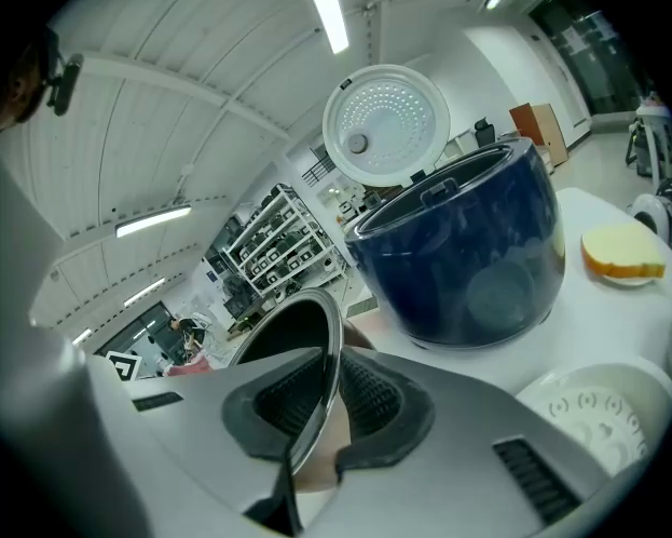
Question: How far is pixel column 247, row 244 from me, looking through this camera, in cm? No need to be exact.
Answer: 330 cm

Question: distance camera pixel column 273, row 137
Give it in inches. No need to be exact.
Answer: 93 in

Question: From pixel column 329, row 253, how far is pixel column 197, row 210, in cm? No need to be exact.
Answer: 266 cm

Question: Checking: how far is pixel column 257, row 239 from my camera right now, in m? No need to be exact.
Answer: 3.14 m

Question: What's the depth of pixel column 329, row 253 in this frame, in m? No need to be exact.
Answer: 2.85 m

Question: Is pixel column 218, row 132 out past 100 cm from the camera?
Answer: Yes

